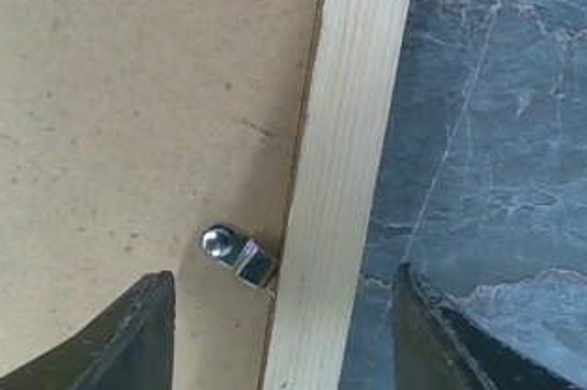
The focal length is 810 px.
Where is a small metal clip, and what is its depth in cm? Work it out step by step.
Position in the image: (232, 247)
Edges: (205, 229), (272, 277)
Apparent span = √((272 - 205)² + (277 - 229)²) = 82 px
True span ≈ 1.7 cm
Depth = focal length · true span / apparent span = 810 · 1.7 / 82 = 16.8 cm
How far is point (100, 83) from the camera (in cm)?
15.4
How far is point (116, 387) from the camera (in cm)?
9.8
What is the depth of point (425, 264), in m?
0.175
